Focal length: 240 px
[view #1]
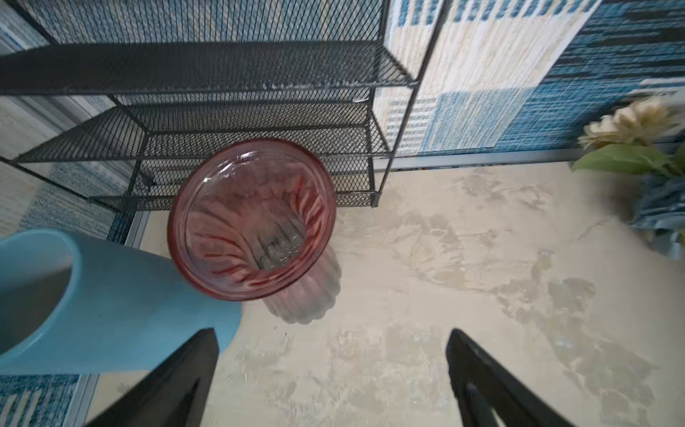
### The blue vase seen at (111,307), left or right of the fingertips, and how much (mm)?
left by 134 mm

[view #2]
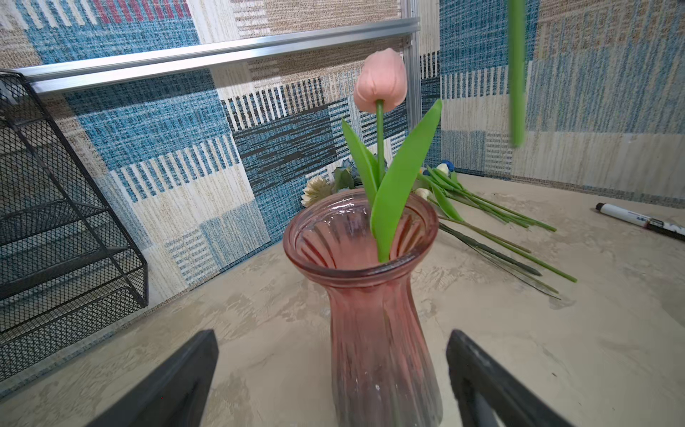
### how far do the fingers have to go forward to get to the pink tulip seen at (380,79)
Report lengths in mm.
112 mm

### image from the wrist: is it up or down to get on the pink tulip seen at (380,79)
up

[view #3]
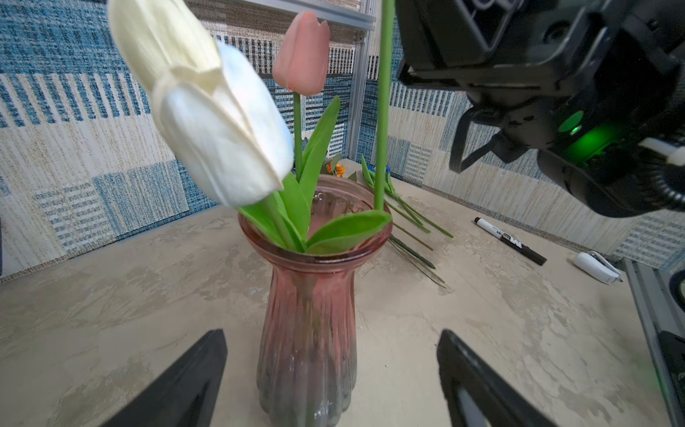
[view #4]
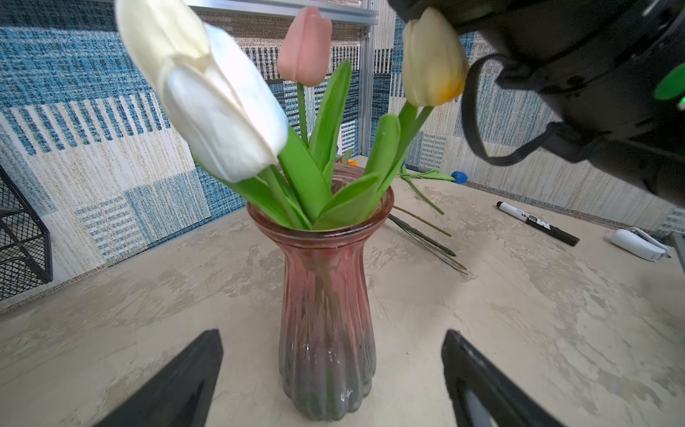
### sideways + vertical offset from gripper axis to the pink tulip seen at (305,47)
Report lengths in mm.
left by 16 mm / up by 105 mm

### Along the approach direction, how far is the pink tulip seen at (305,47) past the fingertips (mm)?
119 mm

